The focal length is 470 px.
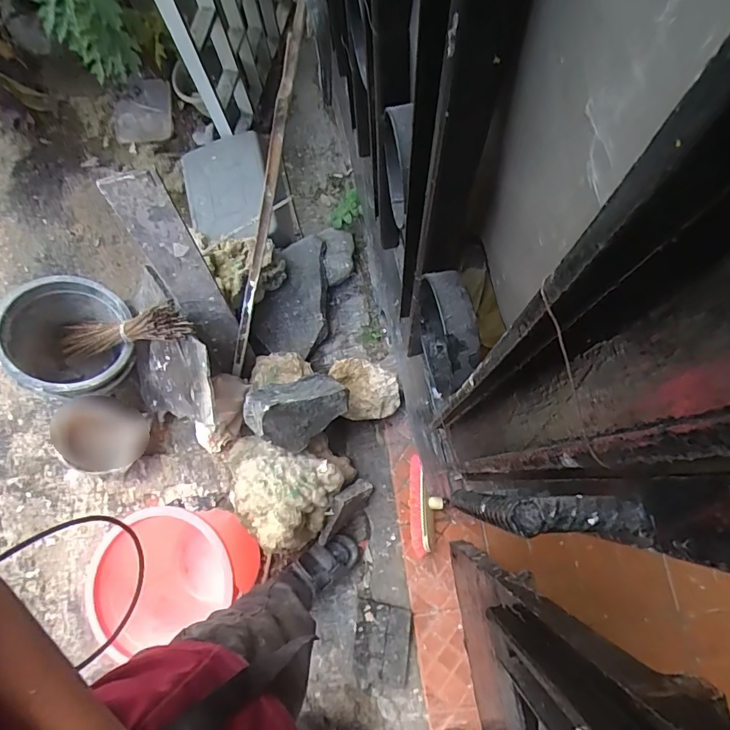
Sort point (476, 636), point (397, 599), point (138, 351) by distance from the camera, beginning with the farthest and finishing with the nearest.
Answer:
point (138, 351) > point (397, 599) > point (476, 636)

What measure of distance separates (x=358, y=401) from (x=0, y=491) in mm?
1037

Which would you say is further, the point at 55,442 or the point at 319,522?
the point at 55,442

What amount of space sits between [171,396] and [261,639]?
795mm

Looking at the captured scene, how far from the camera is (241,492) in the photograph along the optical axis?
1.05 metres

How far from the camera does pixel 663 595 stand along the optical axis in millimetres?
1054

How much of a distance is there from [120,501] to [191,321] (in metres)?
0.58

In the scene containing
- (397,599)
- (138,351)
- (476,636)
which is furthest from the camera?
(138,351)

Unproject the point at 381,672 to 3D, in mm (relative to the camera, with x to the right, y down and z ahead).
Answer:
(39, 700, 1070)

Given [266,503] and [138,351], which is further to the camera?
[138,351]

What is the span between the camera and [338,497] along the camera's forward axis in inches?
42.40

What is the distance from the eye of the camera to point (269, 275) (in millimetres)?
1219

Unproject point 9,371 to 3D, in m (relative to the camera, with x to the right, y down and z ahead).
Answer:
(-0.808, 0.014, 1.069)

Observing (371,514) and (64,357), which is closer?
(371,514)

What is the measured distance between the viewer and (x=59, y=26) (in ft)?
3.77

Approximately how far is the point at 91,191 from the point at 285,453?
1169 mm

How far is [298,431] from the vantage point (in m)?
1.01

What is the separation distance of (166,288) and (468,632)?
99.0 centimetres

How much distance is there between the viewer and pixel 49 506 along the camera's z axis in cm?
128.1

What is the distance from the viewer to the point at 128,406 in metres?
1.36

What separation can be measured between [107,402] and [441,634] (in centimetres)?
107.3

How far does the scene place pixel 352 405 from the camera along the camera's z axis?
1135 millimetres

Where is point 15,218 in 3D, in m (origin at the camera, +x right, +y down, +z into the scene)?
(-1.169, -0.489, 1.569)
